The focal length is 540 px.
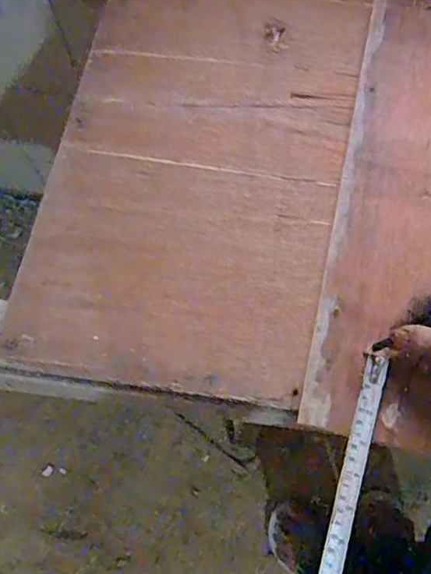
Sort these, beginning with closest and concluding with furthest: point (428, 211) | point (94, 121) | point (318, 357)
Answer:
point (318, 357), point (428, 211), point (94, 121)

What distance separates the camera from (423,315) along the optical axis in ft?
1.369

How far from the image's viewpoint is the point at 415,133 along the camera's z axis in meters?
0.558

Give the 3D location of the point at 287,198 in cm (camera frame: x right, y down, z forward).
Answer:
(7.2, -8.9, 54.3)

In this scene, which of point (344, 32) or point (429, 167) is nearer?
point (429, 167)

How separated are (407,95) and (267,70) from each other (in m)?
0.156

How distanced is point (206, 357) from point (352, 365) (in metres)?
0.128

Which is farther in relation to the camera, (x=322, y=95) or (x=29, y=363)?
(x=322, y=95)

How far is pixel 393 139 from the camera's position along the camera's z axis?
21.82 inches

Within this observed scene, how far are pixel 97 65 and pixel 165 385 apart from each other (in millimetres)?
377

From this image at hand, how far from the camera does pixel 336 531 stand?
1.396 ft

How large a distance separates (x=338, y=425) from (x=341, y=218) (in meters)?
0.192

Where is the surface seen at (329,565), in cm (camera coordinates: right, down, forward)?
(8.8, 21.4, 42.0)

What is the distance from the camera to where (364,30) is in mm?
621

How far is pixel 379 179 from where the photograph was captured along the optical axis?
53.3 centimetres

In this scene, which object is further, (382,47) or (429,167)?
(382,47)

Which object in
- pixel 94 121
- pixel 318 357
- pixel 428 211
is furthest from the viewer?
pixel 94 121

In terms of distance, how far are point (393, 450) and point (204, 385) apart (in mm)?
165

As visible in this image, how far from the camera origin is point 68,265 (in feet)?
1.714

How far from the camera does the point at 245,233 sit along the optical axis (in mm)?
531

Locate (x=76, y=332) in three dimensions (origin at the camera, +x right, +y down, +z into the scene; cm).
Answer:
(-12.6, 4.1, 50.0)

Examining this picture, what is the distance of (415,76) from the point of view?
594mm

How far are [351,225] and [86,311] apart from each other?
0.858ft
